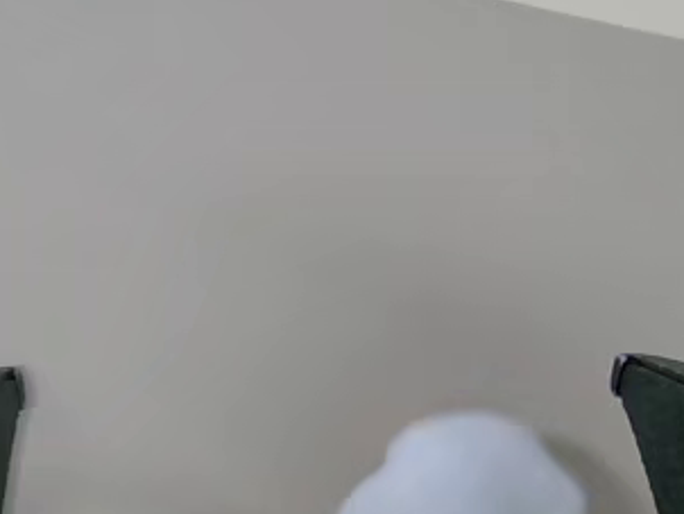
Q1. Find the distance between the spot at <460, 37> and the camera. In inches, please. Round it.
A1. 17 inches.

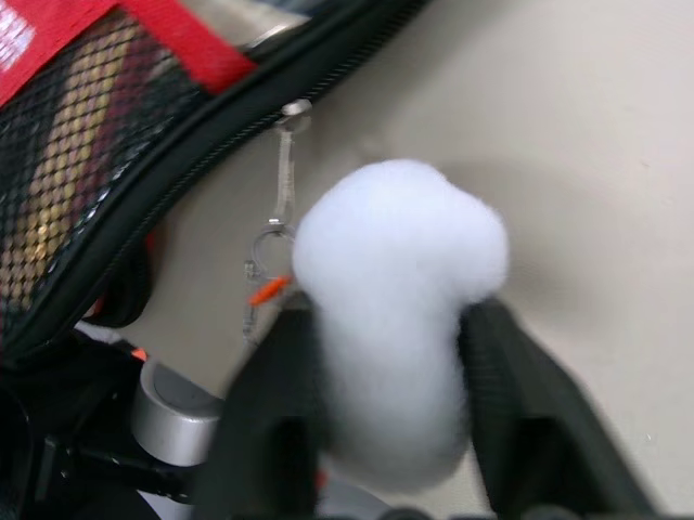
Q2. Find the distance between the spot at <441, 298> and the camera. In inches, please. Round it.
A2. 3 inches.

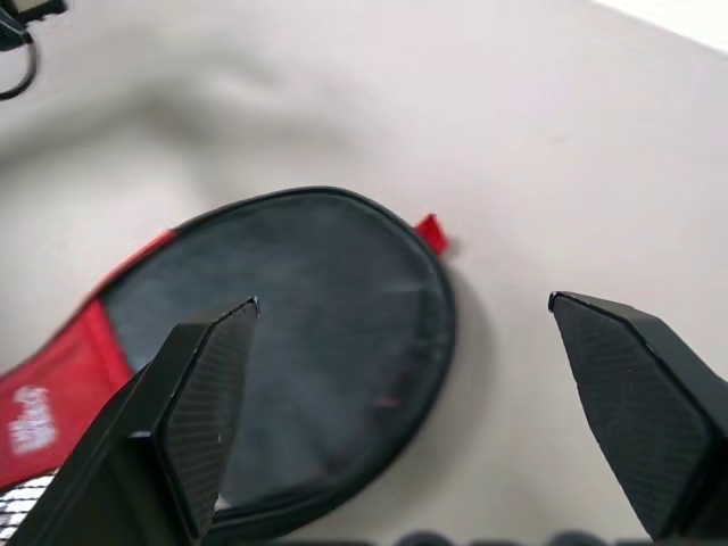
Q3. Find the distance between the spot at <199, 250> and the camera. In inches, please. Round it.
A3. 11 inches.

